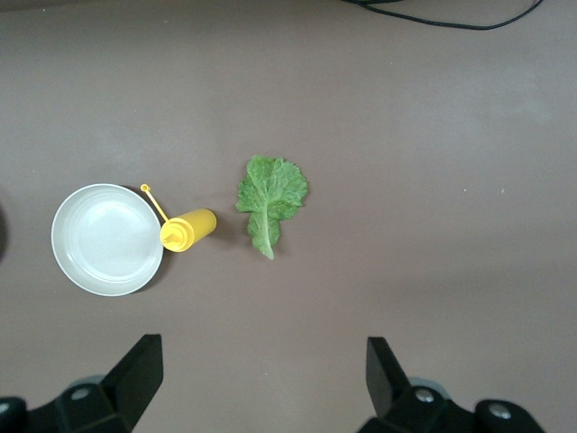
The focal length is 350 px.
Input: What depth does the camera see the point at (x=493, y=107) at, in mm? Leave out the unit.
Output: 581
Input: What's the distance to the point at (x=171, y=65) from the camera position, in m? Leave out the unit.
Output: 0.588
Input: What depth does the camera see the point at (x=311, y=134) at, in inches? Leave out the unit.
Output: 23.4
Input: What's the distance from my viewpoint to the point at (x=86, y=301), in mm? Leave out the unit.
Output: 642
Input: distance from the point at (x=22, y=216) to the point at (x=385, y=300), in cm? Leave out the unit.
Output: 67.3
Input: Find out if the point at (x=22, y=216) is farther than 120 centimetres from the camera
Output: no
